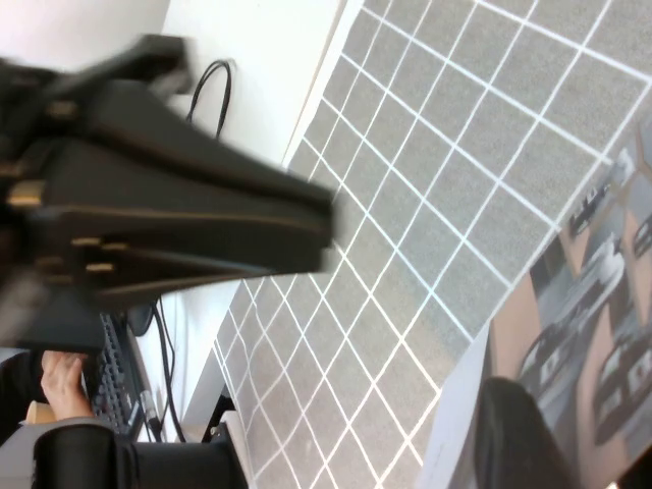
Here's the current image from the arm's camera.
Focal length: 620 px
Which object has the greater depth, the grey tiled cloth at x=428, y=194 or point x=250, y=80?
Answer:
point x=250, y=80
Is point x=362, y=383 set back farther from the camera than point x=466, y=265? Yes or no?
Answer:
yes
Nearer to camera: point x=422, y=334, or point x=602, y=172?
Answer:
point x=602, y=172
So how far away from us is point x=354, y=370 in this picture?
Answer:
42.9 centimeters
So how far away from us is point x=37, y=42 in this picture?
Answer:
101.1 centimeters
